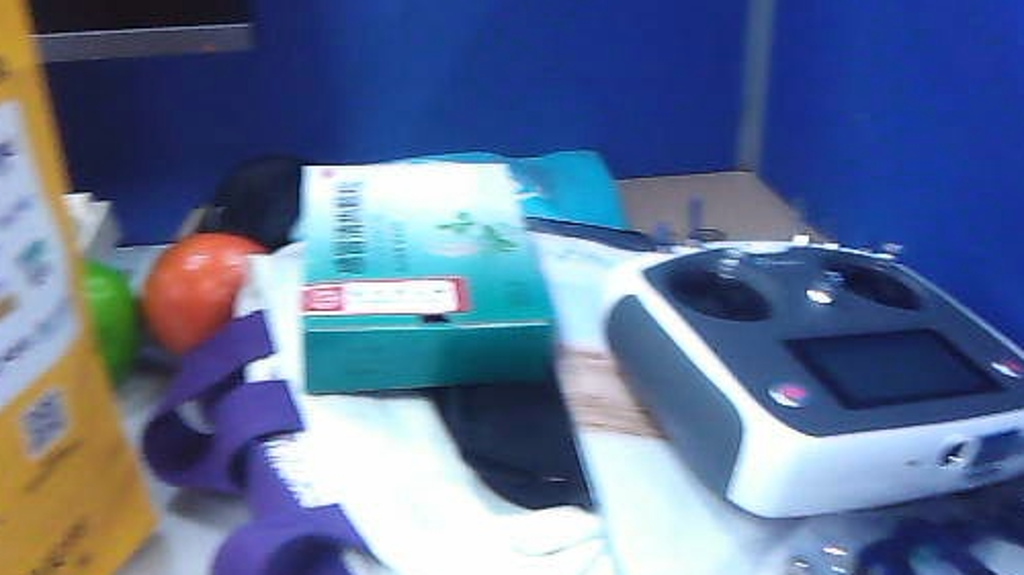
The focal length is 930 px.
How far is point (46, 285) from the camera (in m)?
0.318
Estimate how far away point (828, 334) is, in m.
0.387
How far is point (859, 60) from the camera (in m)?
0.565
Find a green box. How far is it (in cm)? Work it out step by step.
Pixel: (422, 285)
Endpoints: (304, 280), (537, 268)
Span in pixels = √((537 − 304)² + (280 − 268)²) = 233 px
Real span ≈ 10.3 cm
Depth = focal length × real span / span in pixels = 930 × 10.3 / 233 = 41.1 cm
